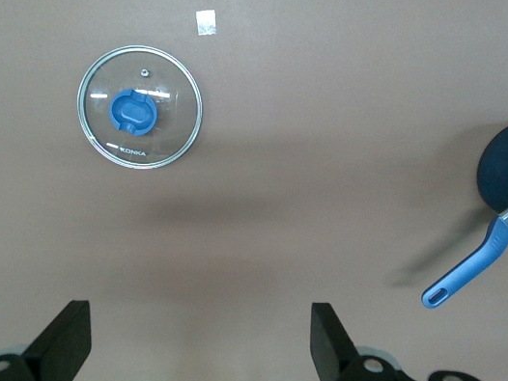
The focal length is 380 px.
Across and up/down, how far is the lid from where the TCP is pointing, in mm? Return JSON. Positive means right and up. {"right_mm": -102, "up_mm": 123}
How far in front of the tool tip does the lid sit along the approach axis, ignoring sideways offset, in mm? Return JSON. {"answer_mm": 324}
from the fingertips, is the small white tag under 660 millimeters away
Return JSON. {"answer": true}
